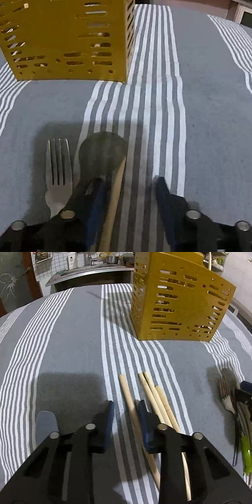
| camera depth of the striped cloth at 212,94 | 16.6 cm. |
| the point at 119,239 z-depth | 9.6 cm. |
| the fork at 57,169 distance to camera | 12.6 cm. |
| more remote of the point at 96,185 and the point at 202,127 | The point at 202,127. |
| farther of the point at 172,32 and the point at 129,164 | The point at 172,32. |
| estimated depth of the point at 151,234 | 9.7 cm. |
